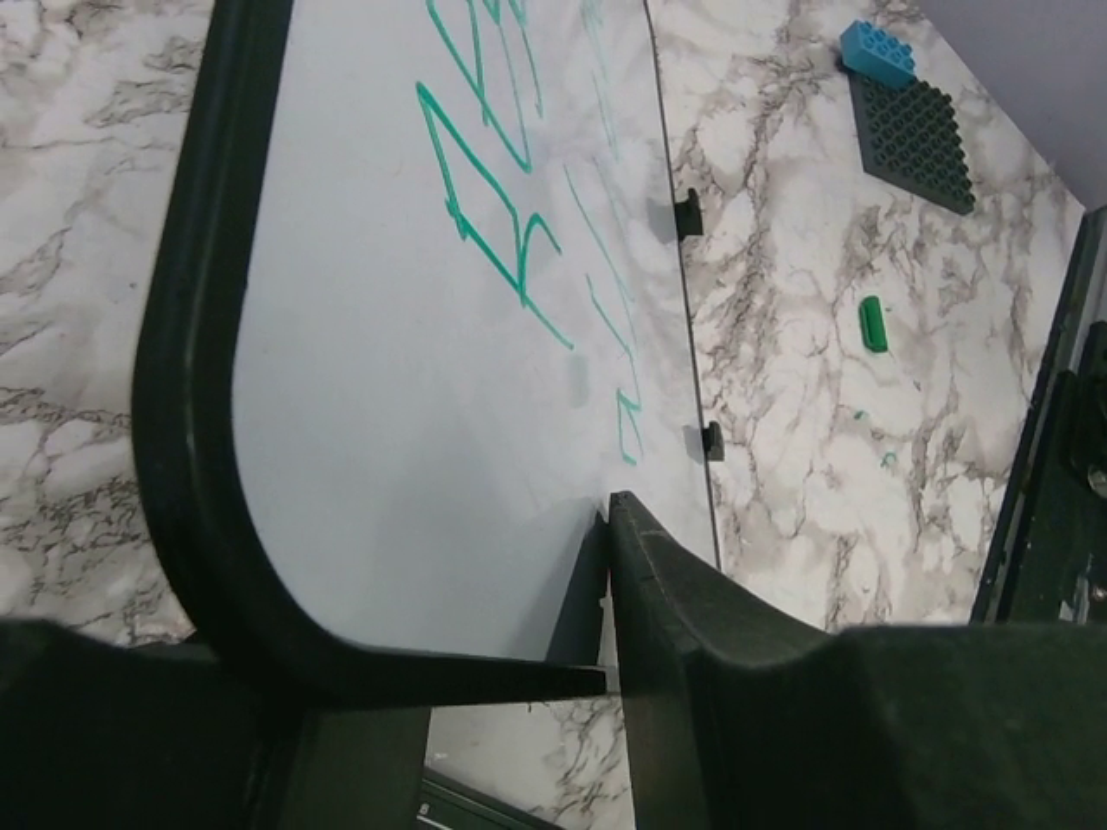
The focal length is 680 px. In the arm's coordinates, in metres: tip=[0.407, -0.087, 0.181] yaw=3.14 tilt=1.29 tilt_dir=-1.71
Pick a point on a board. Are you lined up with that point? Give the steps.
Board: at (467, 363)
Going straight down, the gripper lands at: (529, 508)
Gap right in the image ≈ -0.028 m
Gap up in the image ≈ 0.010 m
Image right, in the arm's axes = (cos(yaw), sin(yaw)) = (cos(3.14), sin(3.14)) = (-1.000, 0.002)
Image up, in the arm's axes = (-sin(yaw), cos(yaw)) = (-0.002, -1.000)
Move = gap right × image right + gap up × image up = -0.028 × (-1.000, 0.002) + 0.010 × (-0.002, -1.000) = (0.028, -0.010) m
New position = tip + move = (0.407, -0.087) + (0.028, -0.010) = (0.435, -0.097) m
Length of the move = √(0.028² + (-0.010)²) = 0.030 m
Lined up (within 0.02 m)? 0.030 ≥ 0.02, so no
